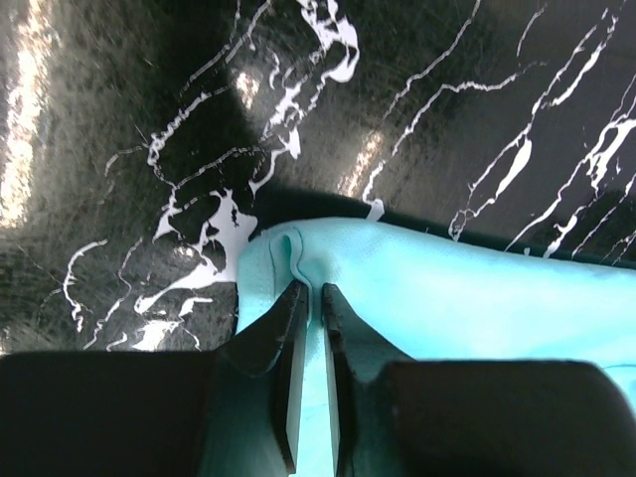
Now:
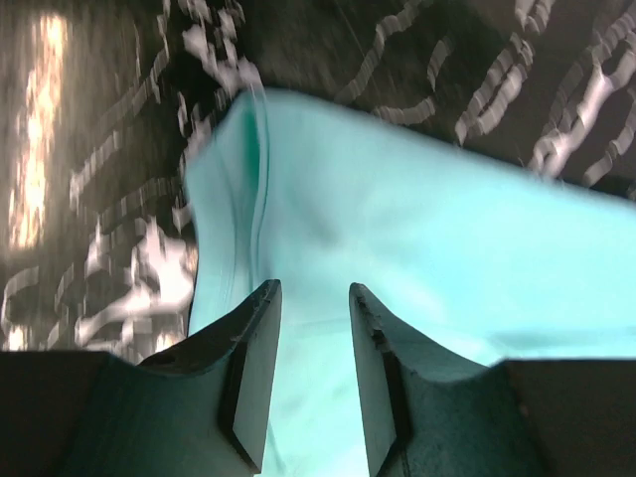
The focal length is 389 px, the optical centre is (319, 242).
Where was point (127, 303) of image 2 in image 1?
[191, 282]
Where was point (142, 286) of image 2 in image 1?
[208, 264]
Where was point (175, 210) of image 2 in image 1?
[252, 183]
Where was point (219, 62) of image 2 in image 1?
[319, 20]
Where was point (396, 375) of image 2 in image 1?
on the gripper
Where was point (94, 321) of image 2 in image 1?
[155, 299]
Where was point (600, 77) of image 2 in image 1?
out of view
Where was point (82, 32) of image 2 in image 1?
out of view
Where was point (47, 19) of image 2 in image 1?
out of view
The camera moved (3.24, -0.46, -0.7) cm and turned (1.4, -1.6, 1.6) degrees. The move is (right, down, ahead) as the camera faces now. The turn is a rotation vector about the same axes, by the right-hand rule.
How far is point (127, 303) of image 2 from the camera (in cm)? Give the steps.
In image 1: (191, 282)
Lens distortion: small
Corrected for the turn = (191, 282) rotated by (-1.4, 1.6, -1.6) degrees = (204, 295)
Shift in x = 204 - 127 = 77 px
Pixels from centre = 204 - 319 = -115 px
Depth = (focal length * move right - pixels from centre * move ahead) / shift = (389 * 3.24 - (-115) * (-0.7)) / 77 = (1260.36 - 80.5) / 77 = 1179.86 / 77 = 15.3 cm
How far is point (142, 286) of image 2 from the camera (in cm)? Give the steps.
In image 1: (208, 264)
Lens distortion: small
Corrected for the turn = (208, 264) rotated by (-1.4, 1.6, -1.6) degrees = (220, 276)
Shift in x = 220 - 142 = 78 px
Pixels from centre = 220 - 319 = -99 px
Depth = (focal length * move right - pixels from centre * move ahead) / shift = (389 * 3.24 - (-99) * (-0.7)) / 78 = (1260.36 - 69.3) / 78 = 1191.06 / 78 = 15.3 cm
